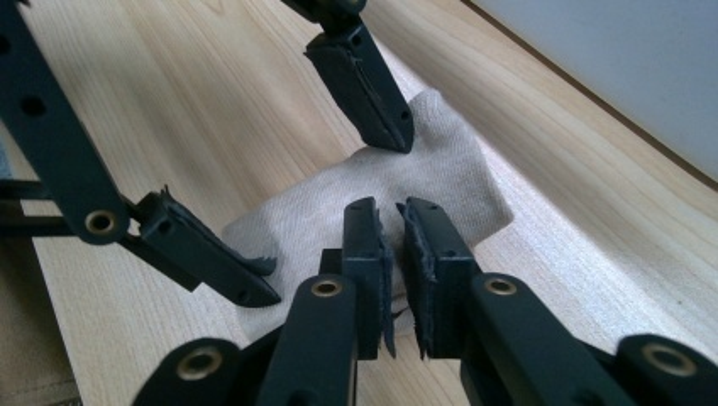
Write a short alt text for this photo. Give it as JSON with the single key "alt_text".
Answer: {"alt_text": "Black robotic gripper fingers around a pale folded cloth on a light wood-grain surface"}
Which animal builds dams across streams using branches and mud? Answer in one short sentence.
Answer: Beavers build dams using branches and mud.
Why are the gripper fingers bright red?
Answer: The gripper fingers aren't red; they are black.
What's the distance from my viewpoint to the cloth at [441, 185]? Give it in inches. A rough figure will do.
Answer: 4
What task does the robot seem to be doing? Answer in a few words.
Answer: Handling or folding a cloth
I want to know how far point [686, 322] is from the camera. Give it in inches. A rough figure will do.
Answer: 5
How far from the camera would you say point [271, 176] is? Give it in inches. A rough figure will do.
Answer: 6
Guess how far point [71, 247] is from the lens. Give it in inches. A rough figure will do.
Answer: 6
